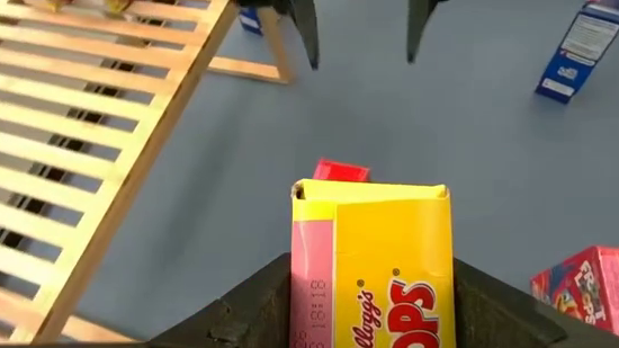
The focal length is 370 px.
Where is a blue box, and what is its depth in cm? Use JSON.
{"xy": [601, 17], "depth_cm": 33.5}
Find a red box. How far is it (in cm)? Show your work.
Pixel: (331, 171)
Endpoints: (316, 168), (369, 174)
Size in pixels = √((369 - 316)² + (174 - 168)²) = 53 px
True size ≈ 4.3 cm
Depth = focal length · true size / size in pixels = 370 · 4.3 / 53 = 30.0 cm
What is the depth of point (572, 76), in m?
0.399
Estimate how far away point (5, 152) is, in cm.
29.3
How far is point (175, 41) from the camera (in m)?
0.313
